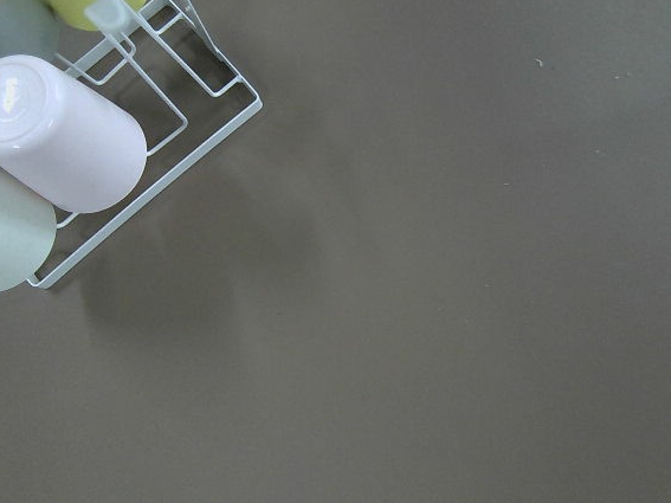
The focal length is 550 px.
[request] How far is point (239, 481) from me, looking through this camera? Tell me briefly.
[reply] The camera is separated from point (239, 481) by 0.395 metres.
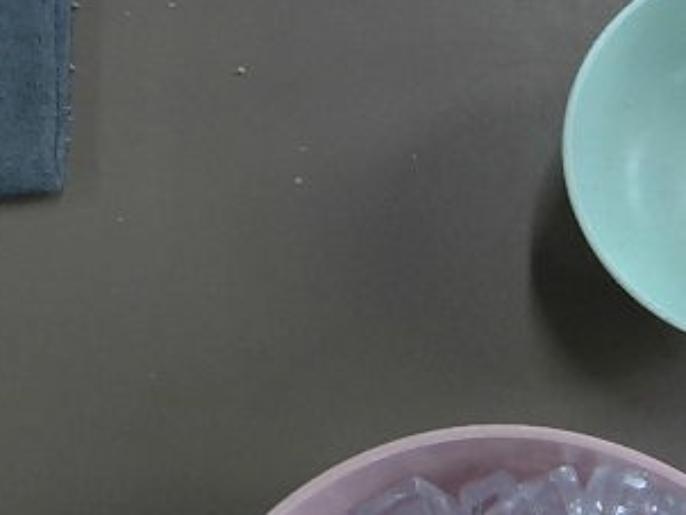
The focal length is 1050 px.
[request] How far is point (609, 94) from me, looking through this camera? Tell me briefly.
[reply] The camera is separated from point (609, 94) by 0.360 metres.
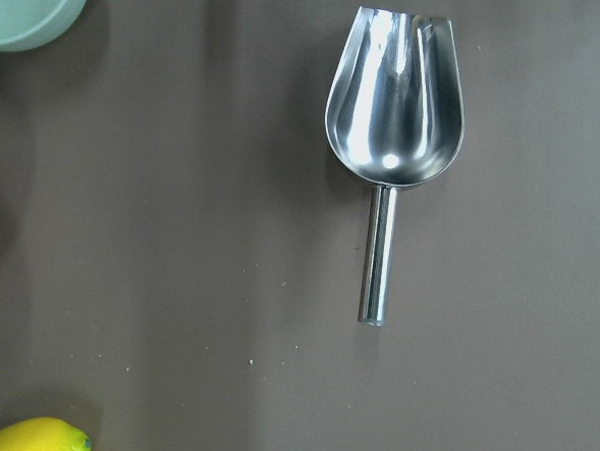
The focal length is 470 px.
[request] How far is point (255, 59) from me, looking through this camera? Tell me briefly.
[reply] The camera is separated from point (255, 59) by 0.371 metres.
